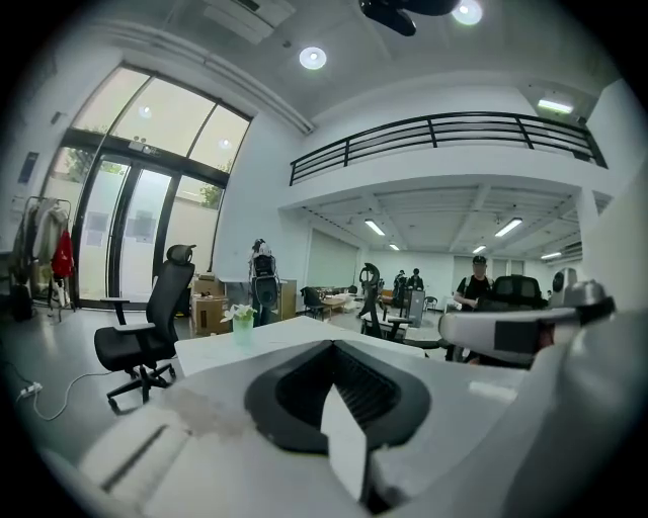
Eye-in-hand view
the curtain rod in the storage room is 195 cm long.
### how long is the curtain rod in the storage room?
the curtain rod is 195 cm long.

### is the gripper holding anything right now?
nothing that i can see

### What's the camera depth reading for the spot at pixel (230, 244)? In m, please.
2.56

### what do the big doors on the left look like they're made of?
they look like glass panels set in dark frames.

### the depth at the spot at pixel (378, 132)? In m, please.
2.12

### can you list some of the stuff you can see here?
there's an office chair, a white table, a potted plant or vase of flowers, cardboard boxes, a clothes rack, a balcony railing and a few people in the back.

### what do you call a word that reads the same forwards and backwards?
it's called a palindrome.

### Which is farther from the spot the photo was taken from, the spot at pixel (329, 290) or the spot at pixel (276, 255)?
spot at pixel (329, 290)

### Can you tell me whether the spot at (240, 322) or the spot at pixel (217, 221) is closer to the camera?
spot at (240, 322)

